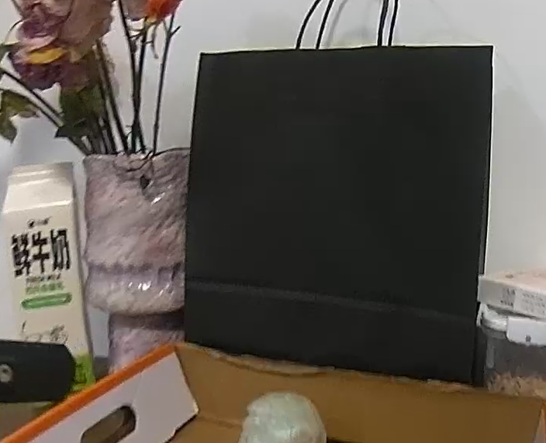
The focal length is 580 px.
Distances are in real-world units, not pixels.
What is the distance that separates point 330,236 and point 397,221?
2.17 inches

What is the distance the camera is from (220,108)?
481mm

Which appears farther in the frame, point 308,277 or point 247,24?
point 247,24

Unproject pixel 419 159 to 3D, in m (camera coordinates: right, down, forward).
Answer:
(0.104, -0.046, 0.408)

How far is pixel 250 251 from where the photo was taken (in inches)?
18.83

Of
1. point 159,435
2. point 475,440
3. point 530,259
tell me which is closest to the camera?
point 475,440

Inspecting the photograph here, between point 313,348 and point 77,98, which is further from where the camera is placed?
point 77,98

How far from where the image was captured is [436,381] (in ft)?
1.364

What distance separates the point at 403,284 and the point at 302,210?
0.099 metres

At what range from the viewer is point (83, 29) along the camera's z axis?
432 millimetres

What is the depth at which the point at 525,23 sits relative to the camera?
469 mm

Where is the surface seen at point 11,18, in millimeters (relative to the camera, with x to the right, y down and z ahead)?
(-377, -298, 721)

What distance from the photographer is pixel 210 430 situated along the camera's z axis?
47.9 cm

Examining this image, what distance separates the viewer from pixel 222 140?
482mm

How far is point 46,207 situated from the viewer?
51.9 centimetres

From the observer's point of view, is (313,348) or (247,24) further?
(247,24)

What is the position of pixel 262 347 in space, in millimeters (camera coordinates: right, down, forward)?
(-10, 105, 479)

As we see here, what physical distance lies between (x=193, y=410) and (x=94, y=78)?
307mm

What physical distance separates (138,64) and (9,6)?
410mm

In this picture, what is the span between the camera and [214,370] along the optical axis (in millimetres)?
488

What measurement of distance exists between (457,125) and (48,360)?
0.318 metres

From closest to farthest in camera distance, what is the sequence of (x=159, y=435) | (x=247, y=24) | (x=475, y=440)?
(x=475, y=440) → (x=159, y=435) → (x=247, y=24)

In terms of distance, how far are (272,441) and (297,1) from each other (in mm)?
415
